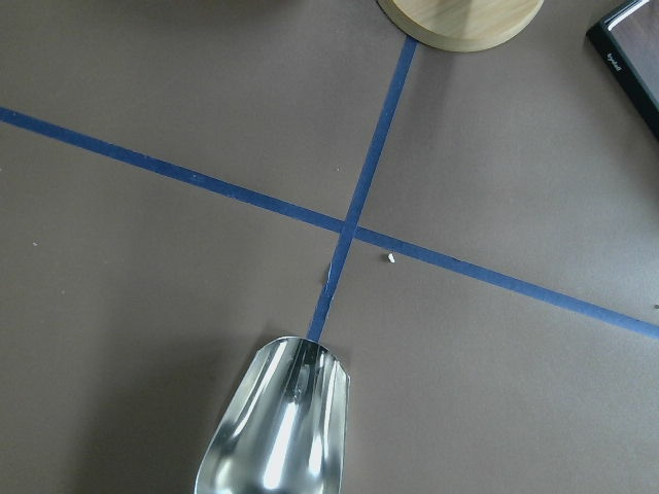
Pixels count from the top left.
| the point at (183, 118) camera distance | 35.6 cm |
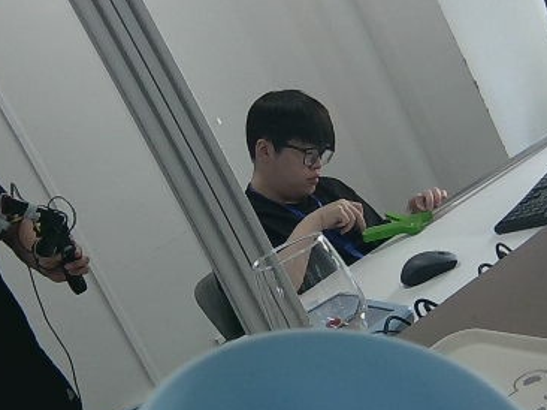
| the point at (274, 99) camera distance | 171.2 cm |
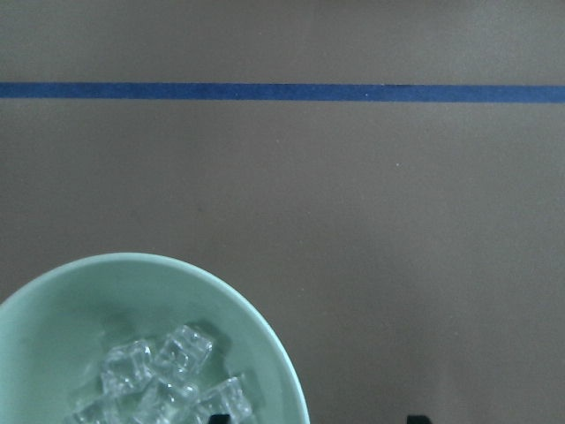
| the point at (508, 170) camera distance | 20.4 cm |
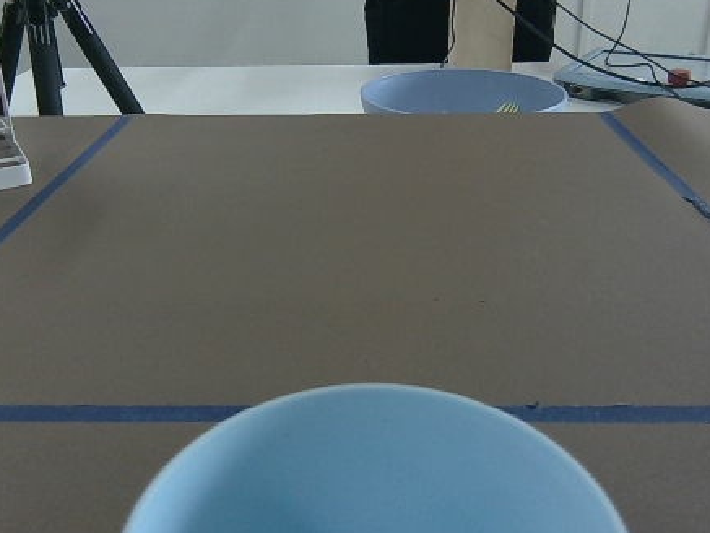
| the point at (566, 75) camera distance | 107.2 cm |
